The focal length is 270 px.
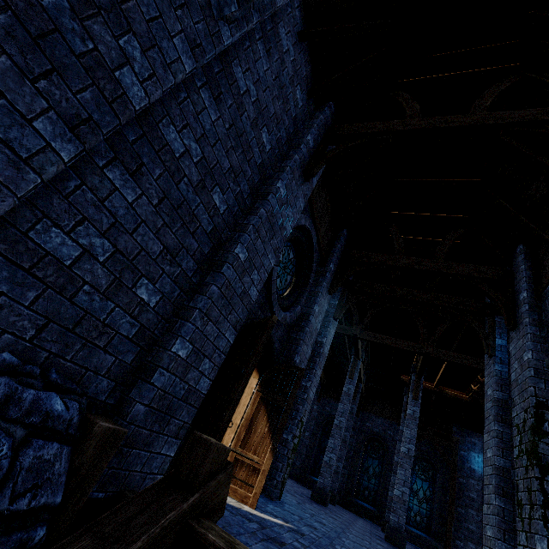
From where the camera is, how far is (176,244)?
3.17m

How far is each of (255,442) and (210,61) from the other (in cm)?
618

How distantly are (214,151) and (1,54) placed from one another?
84.3 inches

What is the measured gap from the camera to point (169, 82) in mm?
2436

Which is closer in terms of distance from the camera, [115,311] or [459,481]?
[115,311]

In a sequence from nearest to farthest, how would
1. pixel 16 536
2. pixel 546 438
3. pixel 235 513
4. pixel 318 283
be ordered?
pixel 16 536
pixel 235 513
pixel 546 438
pixel 318 283

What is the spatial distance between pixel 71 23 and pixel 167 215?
1.58 meters

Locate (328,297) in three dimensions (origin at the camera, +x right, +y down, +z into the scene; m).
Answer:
(1.62, 0.69, 8.31)

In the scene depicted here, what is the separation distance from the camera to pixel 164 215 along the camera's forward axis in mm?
2959

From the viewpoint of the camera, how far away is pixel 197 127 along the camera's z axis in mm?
3174

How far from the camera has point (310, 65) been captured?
5.47 metres

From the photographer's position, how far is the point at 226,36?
295 centimetres

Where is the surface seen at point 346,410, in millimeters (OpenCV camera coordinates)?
(3559, 6756, 13641)

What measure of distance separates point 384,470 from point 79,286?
70.9 ft

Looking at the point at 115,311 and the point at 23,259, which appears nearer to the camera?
the point at 23,259

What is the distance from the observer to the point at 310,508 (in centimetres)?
897

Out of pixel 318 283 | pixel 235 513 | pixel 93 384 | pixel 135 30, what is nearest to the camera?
pixel 135 30

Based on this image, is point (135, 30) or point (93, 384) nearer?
point (135, 30)

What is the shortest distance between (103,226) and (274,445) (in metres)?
5.04

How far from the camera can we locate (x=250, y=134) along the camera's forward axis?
4070 mm

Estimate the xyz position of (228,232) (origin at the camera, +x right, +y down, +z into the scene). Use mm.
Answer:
(-668, -605, 3994)

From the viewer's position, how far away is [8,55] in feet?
5.01

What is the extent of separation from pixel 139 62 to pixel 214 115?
1.29 metres
